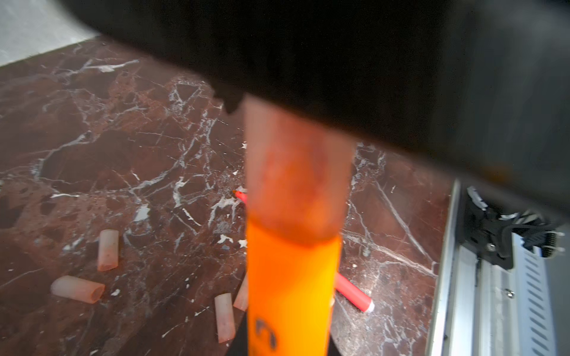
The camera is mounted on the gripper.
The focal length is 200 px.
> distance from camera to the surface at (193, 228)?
23.8 cm.
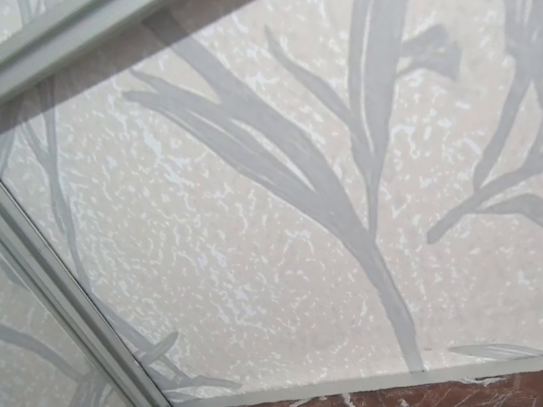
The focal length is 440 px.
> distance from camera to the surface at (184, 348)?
59.5 cm.
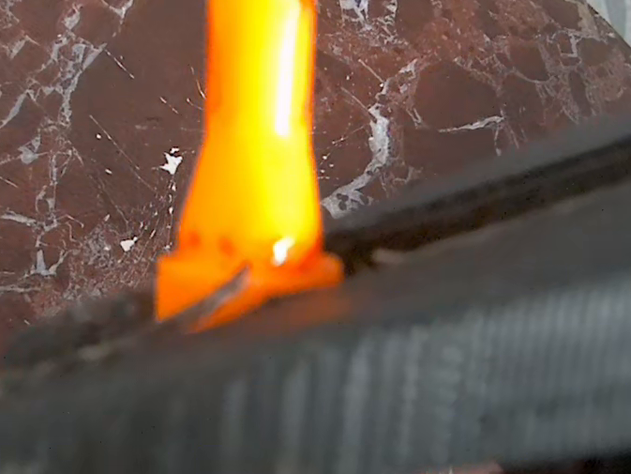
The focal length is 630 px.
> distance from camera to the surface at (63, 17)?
31.4 cm.
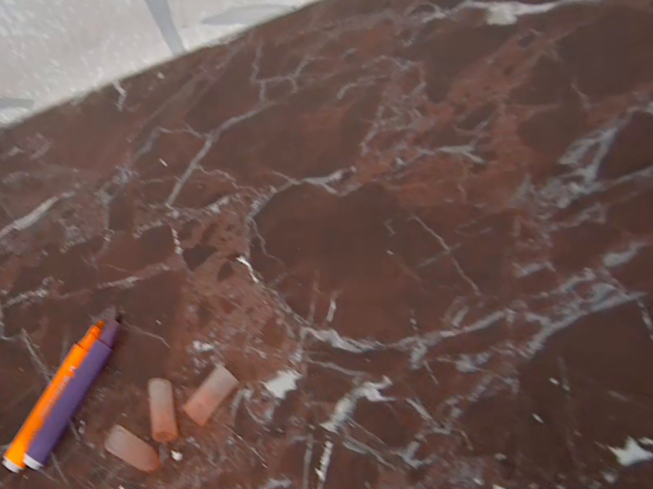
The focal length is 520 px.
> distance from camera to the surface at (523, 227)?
33.2 cm.
